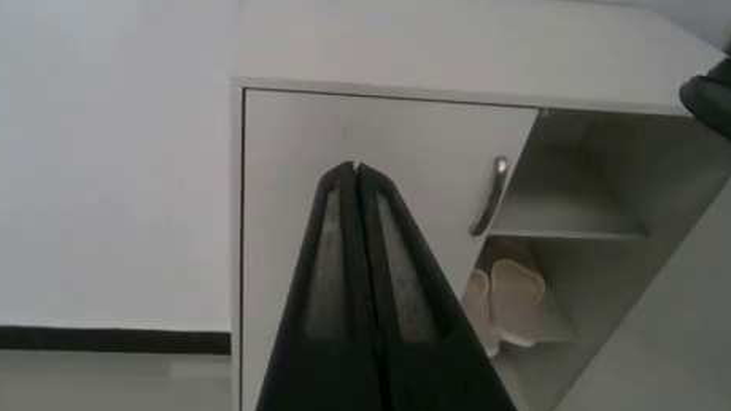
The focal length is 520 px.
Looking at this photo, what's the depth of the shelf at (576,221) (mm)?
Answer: 511mm
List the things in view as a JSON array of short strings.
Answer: ["white cabinet", "cabinet door", "metal handle", "open shelves", "pair of light-coloured shoes", "black gripper fingers", "wall", "dark baseboard", "floor"]
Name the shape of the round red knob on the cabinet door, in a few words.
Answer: It's a curved, silvery metal handle, not a round red knob.
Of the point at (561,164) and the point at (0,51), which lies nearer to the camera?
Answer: The point at (0,51)
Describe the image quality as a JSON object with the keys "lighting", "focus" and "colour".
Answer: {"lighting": "dim and soft", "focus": "slightly soft", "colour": "muted, mostly grey"}
